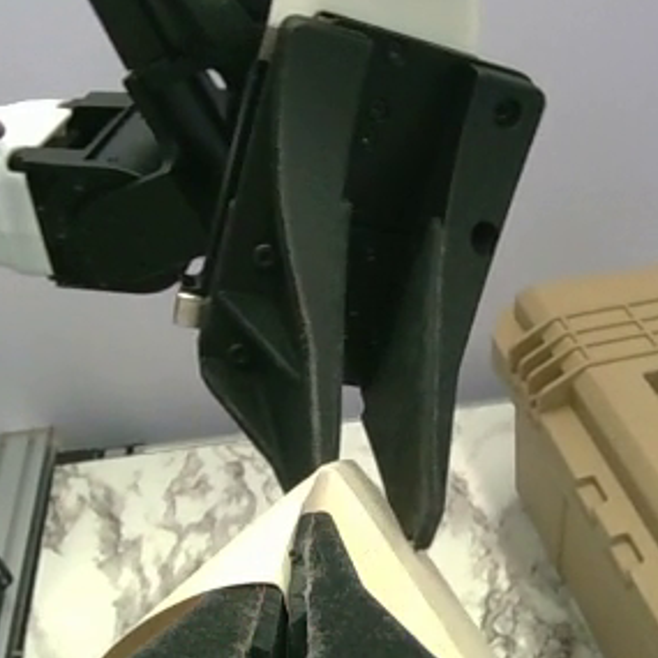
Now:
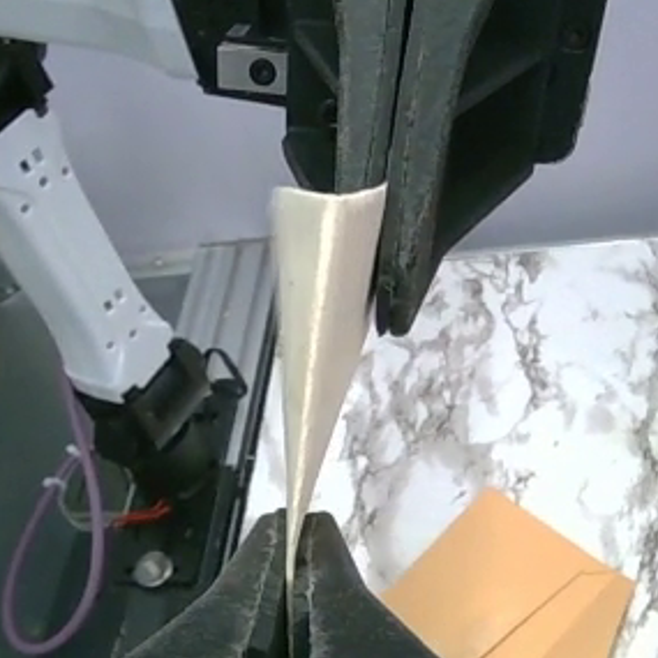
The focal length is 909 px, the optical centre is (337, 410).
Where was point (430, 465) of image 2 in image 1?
hidden
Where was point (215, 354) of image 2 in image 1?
out of view
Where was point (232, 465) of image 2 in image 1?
out of view
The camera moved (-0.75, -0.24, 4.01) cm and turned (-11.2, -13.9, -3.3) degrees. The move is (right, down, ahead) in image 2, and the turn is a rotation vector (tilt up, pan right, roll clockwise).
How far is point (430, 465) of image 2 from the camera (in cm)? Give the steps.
In image 1: hidden, so can't triangulate
Depth ≈ 69.9 cm
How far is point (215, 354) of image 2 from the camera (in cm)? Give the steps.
In image 1: out of view, so can't triangulate
Depth ≈ 78.0 cm
